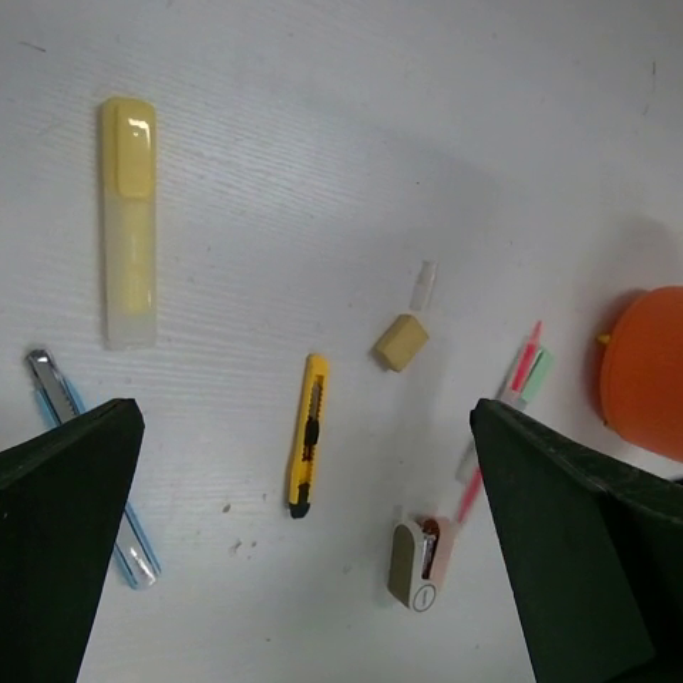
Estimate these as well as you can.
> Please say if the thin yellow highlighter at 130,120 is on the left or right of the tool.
Left.
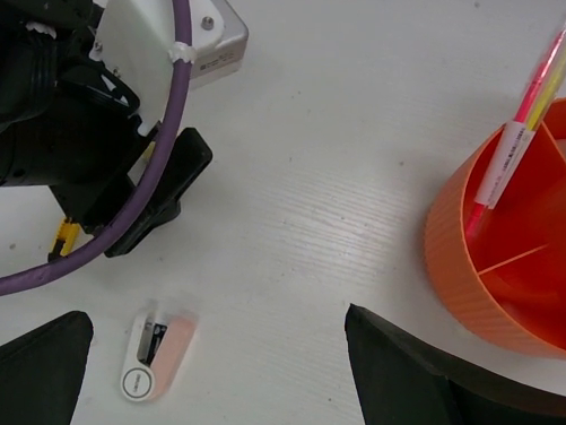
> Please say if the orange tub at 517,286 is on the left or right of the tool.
Right.
